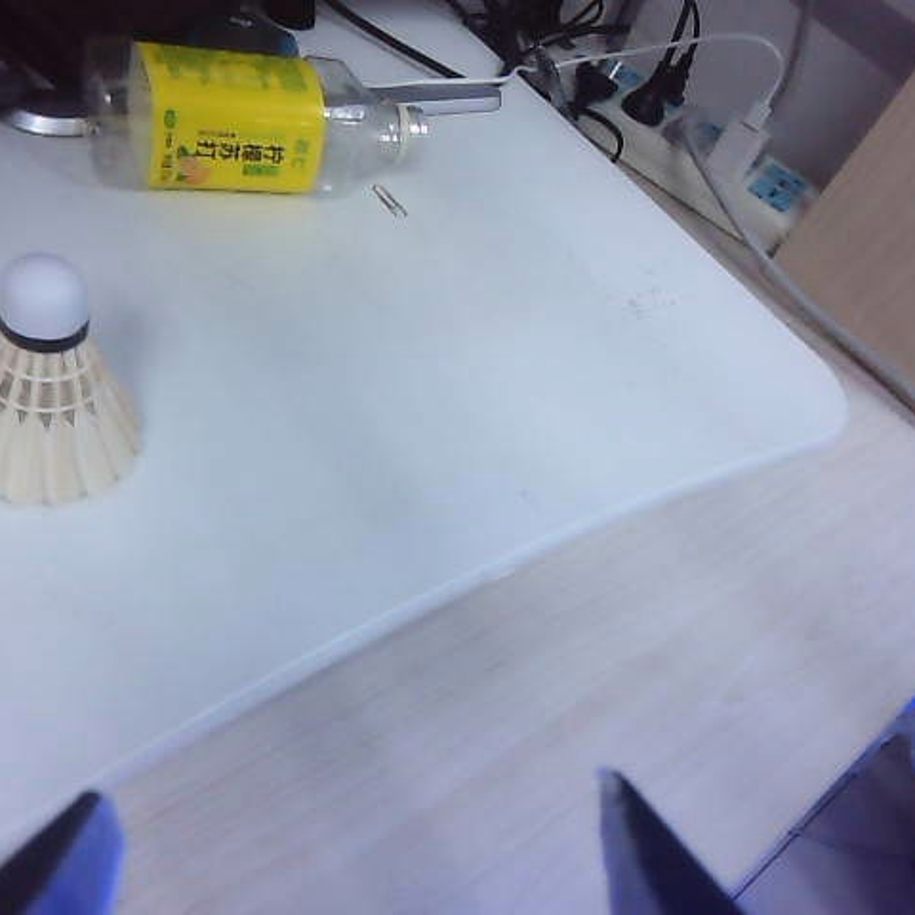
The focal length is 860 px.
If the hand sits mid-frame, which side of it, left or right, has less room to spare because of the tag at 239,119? left
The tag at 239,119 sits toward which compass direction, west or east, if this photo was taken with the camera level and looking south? east
